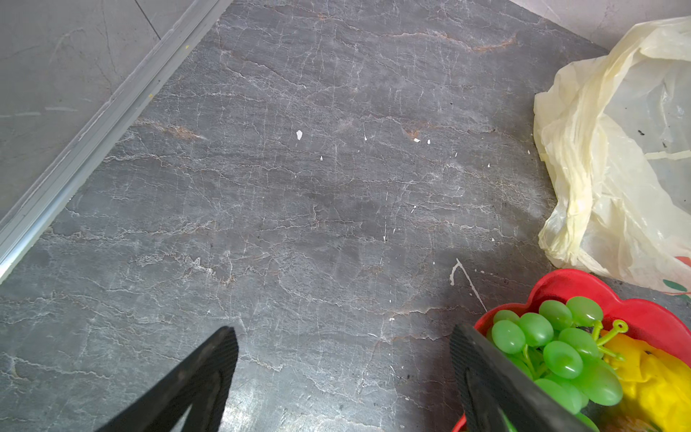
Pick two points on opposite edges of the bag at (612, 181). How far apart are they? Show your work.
True span ≈ 18.5 cm
Opposite edges: (612, 50), (612, 277)
Apparent span = 277 − 50 = 227 px
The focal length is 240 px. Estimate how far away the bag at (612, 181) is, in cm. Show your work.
Depth = focal length × true span / apparent span = 240 × 18.5 / 227 = 19.6 cm
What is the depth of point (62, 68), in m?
0.24
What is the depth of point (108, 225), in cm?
21.3
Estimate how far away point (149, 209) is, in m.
0.22
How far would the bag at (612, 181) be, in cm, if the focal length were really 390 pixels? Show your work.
Depth = focal length × true span / apparent span = 390 × 18.5 / 227 = 31.8 cm
